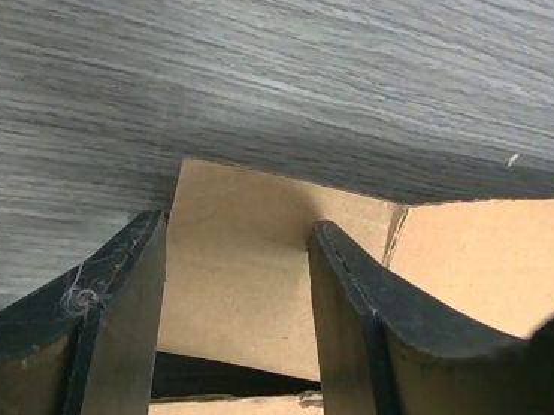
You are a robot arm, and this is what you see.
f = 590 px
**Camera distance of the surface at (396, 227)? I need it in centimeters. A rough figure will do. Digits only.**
18

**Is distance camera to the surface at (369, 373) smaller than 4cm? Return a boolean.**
false

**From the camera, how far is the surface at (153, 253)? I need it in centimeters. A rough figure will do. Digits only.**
13

